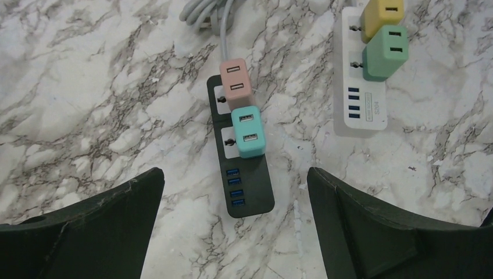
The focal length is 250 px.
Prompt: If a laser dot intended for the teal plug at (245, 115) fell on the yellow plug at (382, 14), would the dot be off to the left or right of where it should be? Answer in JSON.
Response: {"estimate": "right"}

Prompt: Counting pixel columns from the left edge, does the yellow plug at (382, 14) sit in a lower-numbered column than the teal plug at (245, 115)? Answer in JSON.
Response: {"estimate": "no"}

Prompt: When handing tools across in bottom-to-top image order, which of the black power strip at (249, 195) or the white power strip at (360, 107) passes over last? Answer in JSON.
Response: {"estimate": "the white power strip"}

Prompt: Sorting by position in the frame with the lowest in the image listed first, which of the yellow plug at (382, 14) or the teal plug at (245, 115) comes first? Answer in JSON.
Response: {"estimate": "the teal plug"}

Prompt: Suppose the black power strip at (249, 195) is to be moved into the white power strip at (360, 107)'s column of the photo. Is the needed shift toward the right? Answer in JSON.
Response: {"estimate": "yes"}

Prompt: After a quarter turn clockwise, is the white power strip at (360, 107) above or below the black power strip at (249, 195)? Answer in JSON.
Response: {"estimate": "below"}

